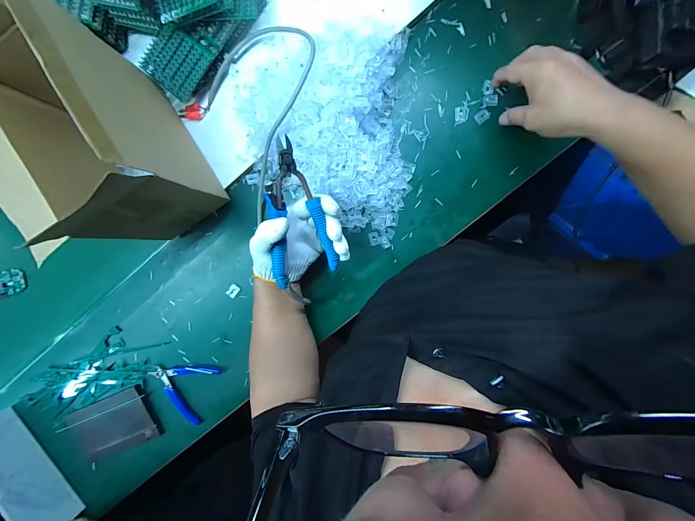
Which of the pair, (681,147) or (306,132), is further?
(306,132)

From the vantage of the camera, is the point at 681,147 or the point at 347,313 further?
the point at 347,313

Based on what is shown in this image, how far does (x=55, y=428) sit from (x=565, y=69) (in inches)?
36.38

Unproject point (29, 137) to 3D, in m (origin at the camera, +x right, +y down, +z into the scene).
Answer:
(-0.375, -0.146, 0.351)

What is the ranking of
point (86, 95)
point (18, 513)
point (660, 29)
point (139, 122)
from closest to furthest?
point (86, 95) → point (139, 122) → point (660, 29) → point (18, 513)

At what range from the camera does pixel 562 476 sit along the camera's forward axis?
76mm

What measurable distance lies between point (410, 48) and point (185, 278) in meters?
0.518

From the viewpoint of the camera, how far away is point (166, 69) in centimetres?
44.0

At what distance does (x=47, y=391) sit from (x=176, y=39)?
614 millimetres

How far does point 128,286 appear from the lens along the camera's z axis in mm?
510

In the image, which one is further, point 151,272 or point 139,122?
point 151,272

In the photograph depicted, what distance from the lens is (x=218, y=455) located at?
0.723 metres

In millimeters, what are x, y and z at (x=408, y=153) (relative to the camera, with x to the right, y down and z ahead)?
(97, -169, 470)

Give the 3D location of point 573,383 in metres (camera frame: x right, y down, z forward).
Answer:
(0.147, 0.080, 0.193)

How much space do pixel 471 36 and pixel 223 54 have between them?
1.252 feet

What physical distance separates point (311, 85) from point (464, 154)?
0.831ft

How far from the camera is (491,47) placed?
0.453 m

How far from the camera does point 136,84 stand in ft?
1.245

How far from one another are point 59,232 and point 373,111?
0.409 m

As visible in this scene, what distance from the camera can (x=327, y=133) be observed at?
0.424 metres

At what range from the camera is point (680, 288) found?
0.854ft

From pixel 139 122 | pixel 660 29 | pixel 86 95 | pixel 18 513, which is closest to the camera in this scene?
pixel 86 95

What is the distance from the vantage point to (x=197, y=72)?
1.454 ft
